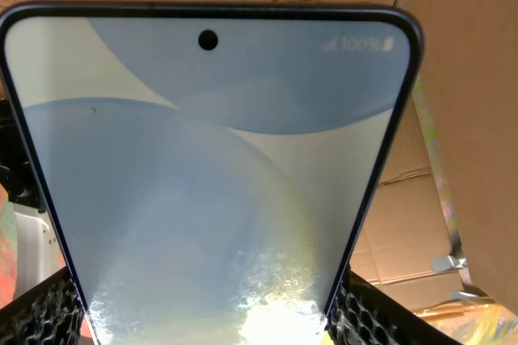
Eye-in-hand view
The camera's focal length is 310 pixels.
where's the phone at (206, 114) from the tool tip, lateral vertical and depth -> left 0.0 cm, then up 5.6 cm, then back 1.1 cm
